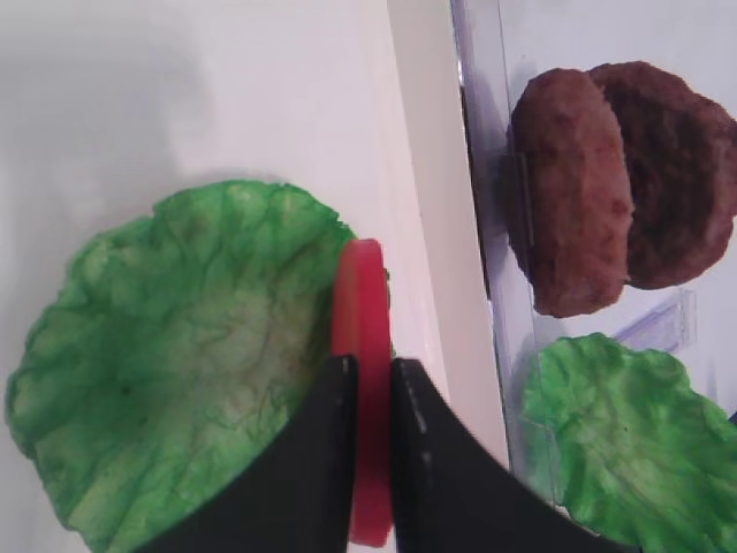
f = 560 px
<question>At which pixel can you see the red tomato slice, and how far away, in cm?</question>
<answer>(358, 302), 12.2 cm</answer>
<question>the surface at (229, 521) or the surface at (449, 106) nearer to camera</question>
<answer>the surface at (229, 521)</answer>
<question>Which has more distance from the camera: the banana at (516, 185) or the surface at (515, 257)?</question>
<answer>no banana in this image</answer>
<question>How far into the scene is the surface at (704, 40), counting from the camera?</question>
<answer>about 34.4 cm</answer>
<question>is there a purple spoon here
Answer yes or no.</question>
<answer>no</answer>
